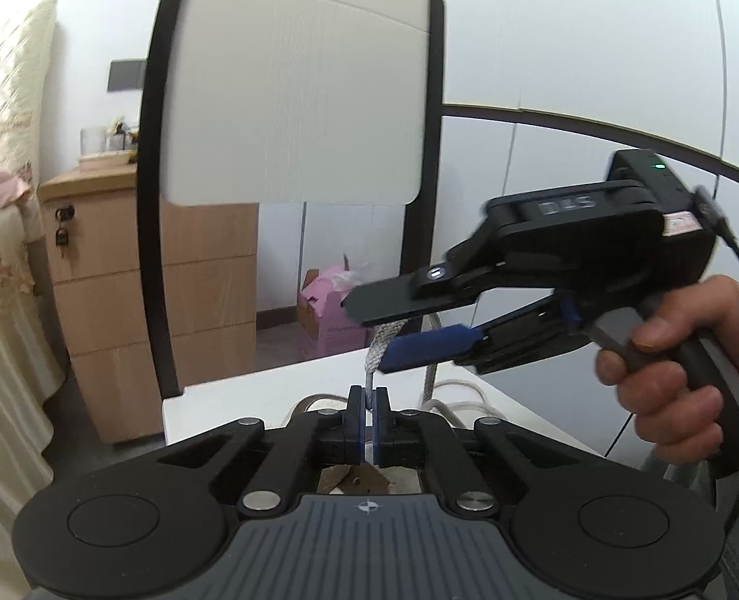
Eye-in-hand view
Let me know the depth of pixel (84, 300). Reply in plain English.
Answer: Judging by eye, pixel (84, 300) is 49.7 centimetres from the camera.
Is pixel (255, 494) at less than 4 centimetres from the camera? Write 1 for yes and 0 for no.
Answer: 0
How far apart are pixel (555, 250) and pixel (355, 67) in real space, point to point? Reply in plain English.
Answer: A straight line from pixel (555, 250) to pixel (355, 67) would be 33.2 centimetres long.
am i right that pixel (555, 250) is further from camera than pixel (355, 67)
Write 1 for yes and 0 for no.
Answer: 0
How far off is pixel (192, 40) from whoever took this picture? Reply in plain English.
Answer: From the lens, pixel (192, 40) is about 24.2 centimetres away.
